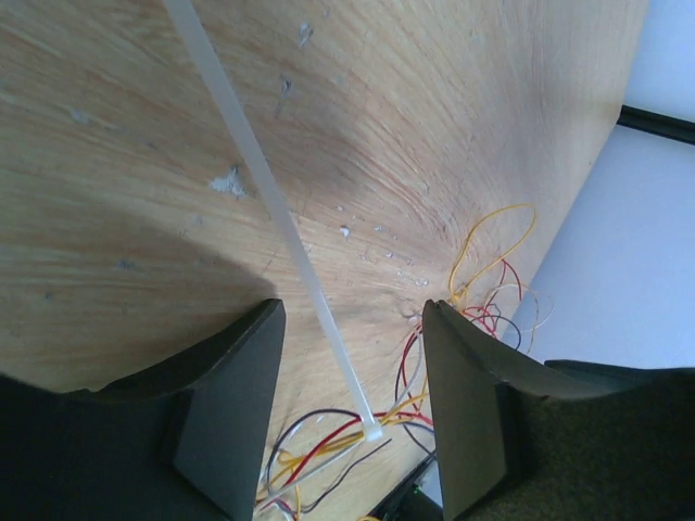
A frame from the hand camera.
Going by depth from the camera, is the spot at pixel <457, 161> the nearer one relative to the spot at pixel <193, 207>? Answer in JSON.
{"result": false}
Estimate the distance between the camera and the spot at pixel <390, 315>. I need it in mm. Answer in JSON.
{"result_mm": 258}
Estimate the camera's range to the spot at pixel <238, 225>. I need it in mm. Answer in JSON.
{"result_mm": 121}
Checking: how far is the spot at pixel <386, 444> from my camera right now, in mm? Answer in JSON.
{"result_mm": 421}
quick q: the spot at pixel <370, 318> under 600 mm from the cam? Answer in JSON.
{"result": true}
